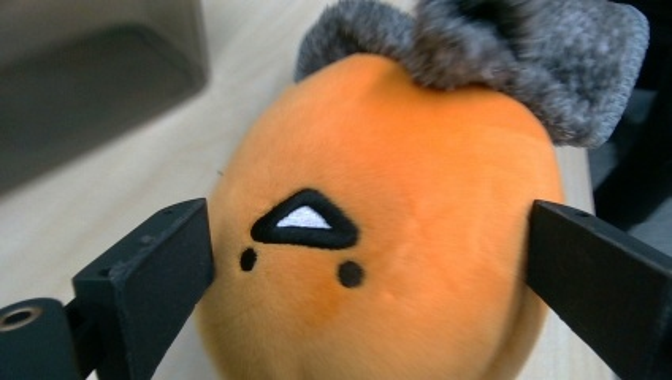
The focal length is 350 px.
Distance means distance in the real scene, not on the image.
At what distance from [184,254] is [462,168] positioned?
7.1 cm

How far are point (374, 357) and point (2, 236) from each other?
0.21 m

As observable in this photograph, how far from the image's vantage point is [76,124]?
0.22m

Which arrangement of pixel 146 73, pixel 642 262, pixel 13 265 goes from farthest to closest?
pixel 146 73 > pixel 13 265 > pixel 642 262

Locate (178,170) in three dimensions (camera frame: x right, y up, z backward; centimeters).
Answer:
(-9.5, 1.2, -20.7)

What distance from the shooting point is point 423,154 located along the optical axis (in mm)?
90

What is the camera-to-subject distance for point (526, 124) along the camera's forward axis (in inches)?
3.92

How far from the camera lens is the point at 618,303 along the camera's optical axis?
6.5cm

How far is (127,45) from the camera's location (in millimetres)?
269

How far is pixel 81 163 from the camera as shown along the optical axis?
20.5 centimetres

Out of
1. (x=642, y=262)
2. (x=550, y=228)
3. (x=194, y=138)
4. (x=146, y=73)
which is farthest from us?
(x=146, y=73)

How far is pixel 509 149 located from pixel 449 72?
1.06 inches

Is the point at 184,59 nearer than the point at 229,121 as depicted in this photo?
No

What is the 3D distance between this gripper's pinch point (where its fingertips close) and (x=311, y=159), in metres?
0.03

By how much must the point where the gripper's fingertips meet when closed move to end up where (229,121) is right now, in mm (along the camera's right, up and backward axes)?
(-82, 54, -120)

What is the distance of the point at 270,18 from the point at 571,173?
272 mm

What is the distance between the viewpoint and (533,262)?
3.46 inches

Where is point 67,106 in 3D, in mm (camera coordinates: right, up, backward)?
(-179, 56, -228)

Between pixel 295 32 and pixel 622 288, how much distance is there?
11.63 inches

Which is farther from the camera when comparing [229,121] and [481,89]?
[229,121]

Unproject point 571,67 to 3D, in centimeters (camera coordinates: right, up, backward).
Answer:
(8.4, 4.4, -12.2)

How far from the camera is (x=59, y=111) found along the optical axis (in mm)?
225

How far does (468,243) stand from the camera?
8.4 cm

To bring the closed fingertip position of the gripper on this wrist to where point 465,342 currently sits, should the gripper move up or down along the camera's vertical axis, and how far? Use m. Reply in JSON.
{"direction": "down", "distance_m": 0.028}

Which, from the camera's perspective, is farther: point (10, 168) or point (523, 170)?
point (10, 168)

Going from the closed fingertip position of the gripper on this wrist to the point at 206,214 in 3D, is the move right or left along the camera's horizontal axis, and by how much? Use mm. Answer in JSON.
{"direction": "left", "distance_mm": 43}

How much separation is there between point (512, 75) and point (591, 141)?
0.06 meters
